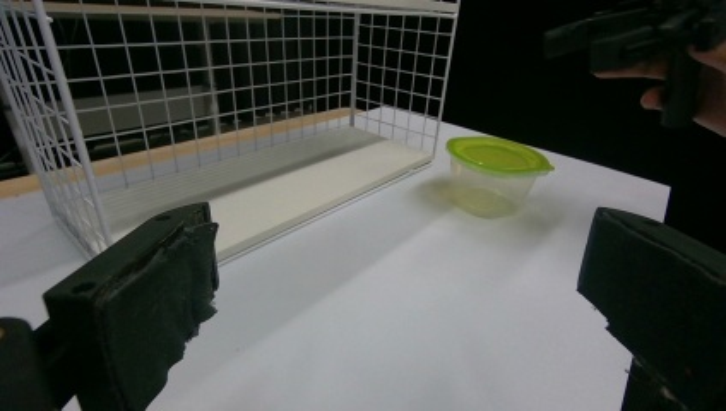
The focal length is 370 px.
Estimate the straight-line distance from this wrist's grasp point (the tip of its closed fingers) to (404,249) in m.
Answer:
0.226

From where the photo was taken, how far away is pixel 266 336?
236 millimetres

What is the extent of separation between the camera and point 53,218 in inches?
13.10

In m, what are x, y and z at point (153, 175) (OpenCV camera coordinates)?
(-0.217, -0.031, 0.385)

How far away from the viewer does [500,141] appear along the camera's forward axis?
423 millimetres

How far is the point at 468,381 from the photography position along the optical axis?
21.8 centimetres

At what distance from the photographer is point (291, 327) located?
9.59 inches

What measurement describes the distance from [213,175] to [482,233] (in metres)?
0.287

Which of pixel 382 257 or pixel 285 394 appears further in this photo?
pixel 382 257

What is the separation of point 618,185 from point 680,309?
0.517 m

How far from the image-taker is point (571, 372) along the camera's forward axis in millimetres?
228

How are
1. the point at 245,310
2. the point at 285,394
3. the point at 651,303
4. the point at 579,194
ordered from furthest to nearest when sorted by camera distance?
the point at 579,194, the point at 245,310, the point at 285,394, the point at 651,303

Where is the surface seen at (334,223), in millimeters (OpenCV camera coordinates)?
(-26, 18, 361)

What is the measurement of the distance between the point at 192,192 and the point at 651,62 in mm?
428

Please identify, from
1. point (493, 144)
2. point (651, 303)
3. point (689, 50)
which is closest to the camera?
point (651, 303)

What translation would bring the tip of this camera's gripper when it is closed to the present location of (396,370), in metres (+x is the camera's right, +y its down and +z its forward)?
(0.010, 0.092, 0.108)

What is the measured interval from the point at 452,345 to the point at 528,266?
0.125 m

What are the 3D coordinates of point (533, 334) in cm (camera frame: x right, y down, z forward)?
(11.9, 9.0, 25.4)

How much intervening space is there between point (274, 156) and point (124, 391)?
0.415m

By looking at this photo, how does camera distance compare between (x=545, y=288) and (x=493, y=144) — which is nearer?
(x=545, y=288)

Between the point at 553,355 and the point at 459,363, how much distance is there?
6.6 cm

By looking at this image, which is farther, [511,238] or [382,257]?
[511,238]

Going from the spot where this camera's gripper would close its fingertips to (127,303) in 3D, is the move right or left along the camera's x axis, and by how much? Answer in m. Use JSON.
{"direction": "left", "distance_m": 0.047}

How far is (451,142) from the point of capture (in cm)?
41.0

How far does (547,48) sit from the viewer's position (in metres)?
0.340

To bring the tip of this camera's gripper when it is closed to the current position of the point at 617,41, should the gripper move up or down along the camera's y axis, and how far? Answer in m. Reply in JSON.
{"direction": "up", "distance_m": 0.126}

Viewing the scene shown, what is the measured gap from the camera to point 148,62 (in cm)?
45.8
